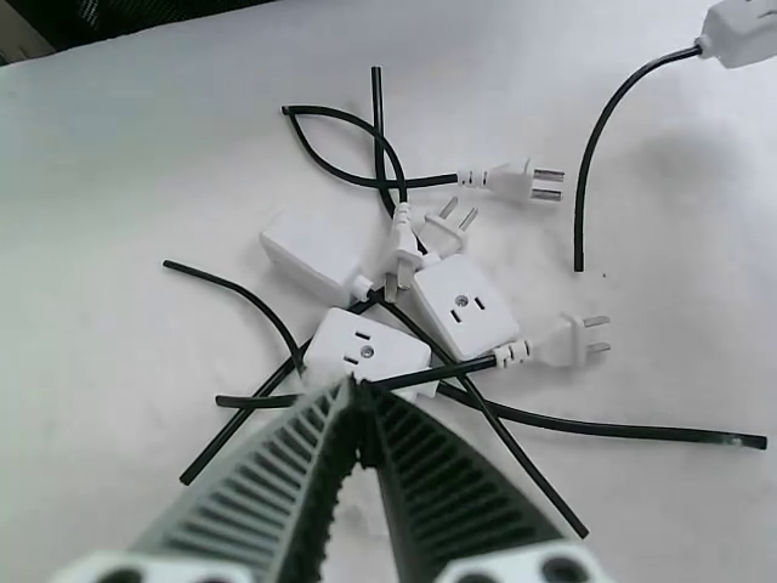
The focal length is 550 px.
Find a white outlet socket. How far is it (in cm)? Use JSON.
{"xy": [370, 351], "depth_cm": 21.7}
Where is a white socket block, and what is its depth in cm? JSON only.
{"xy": [457, 296], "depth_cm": 21.9}
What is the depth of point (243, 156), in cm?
27.4
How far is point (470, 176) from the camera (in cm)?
25.6
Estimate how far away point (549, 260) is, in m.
0.239
